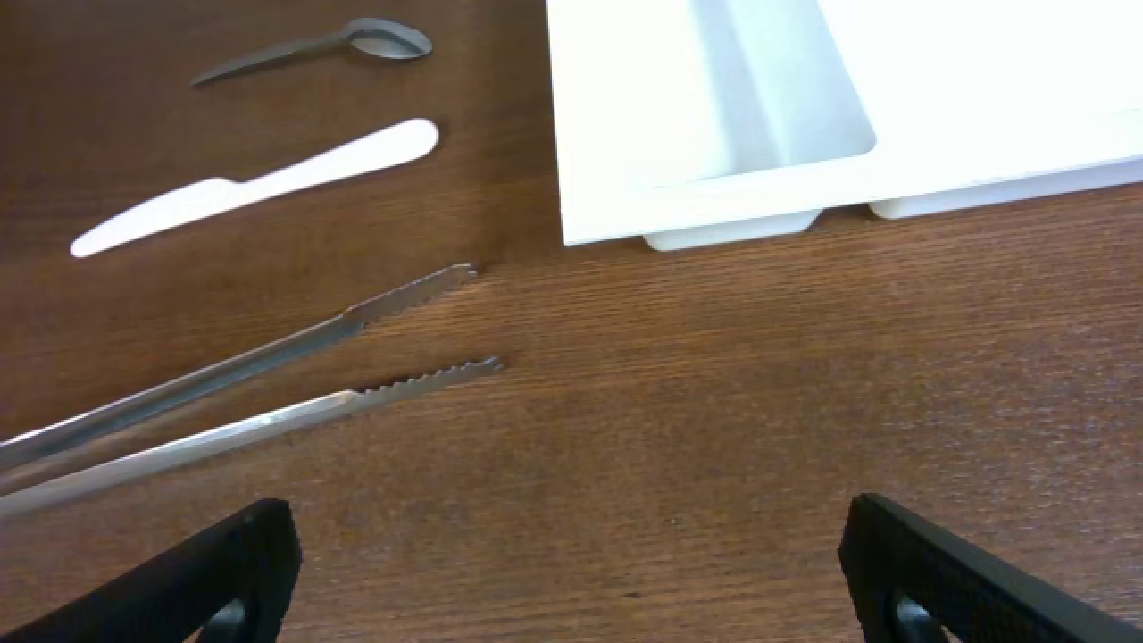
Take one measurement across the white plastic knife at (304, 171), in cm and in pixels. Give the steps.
Real size ≈ 17.5 cm
Opposite edges: (77, 238), (439, 132)
Size in pixels = √((439 - 77)² + (238 - 132)²) = 377 px
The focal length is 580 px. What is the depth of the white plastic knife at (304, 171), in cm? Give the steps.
Distance from the camera = focal length · real size / size in pixels = 580 · 17.5 / 377 = 26.9 cm
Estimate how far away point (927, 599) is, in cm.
7.4
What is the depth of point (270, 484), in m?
0.195
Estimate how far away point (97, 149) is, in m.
0.296
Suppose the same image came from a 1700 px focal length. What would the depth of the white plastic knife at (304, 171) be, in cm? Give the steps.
Distance from the camera = focal length · real size / size in pixels = 1700 · 17.5 / 377 = 78.9 cm
